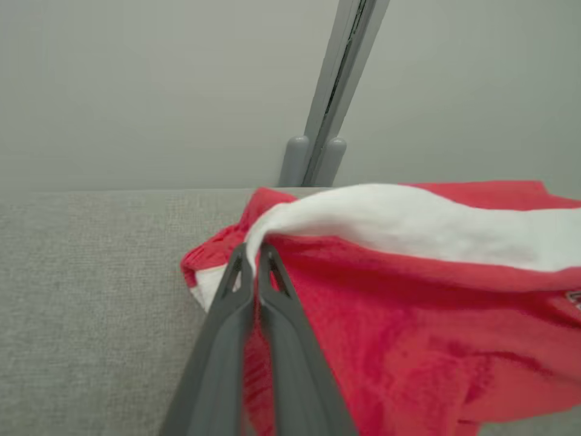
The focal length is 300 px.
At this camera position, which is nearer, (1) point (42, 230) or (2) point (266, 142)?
(1) point (42, 230)

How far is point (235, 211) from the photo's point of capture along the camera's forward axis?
21.3cm

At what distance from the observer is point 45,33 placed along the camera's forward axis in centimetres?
34.3

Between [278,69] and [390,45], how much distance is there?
0.580 feet

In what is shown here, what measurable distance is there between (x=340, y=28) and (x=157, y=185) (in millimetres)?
406

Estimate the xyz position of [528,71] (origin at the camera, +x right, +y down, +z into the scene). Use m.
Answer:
(0.432, -0.266, 0.567)

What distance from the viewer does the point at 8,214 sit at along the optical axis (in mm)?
170

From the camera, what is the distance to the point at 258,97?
48.6cm

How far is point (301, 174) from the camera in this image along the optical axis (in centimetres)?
61.2

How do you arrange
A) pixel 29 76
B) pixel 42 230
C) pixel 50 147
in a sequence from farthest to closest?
pixel 50 147, pixel 29 76, pixel 42 230

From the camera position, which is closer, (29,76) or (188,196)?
(188,196)

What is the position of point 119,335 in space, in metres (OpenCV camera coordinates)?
(-0.080, 0.055, 0.129)

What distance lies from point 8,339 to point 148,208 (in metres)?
0.107

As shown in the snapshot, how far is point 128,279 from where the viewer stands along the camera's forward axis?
0.500 feet

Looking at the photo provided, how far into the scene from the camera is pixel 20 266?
144mm

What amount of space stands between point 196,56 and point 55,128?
0.822ft

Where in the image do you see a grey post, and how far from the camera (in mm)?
(328,121), 553 mm

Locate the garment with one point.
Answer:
[419,327]

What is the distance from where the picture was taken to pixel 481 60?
1.735ft
